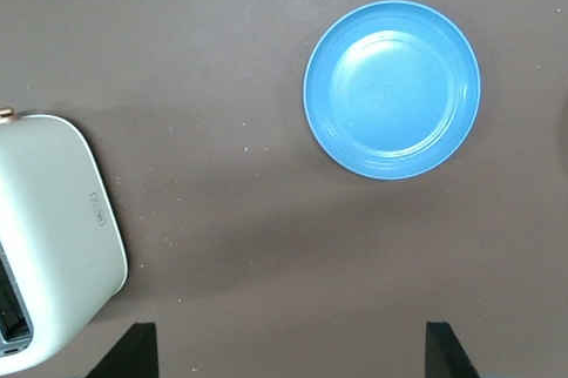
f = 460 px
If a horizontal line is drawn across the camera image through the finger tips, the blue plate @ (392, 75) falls above it.
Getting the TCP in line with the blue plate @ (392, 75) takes 3.5 inches right and 5.0 inches up.
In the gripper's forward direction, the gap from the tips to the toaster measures 9.0 inches.
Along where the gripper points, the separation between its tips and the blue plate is 14.4 inches.
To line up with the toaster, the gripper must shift left.
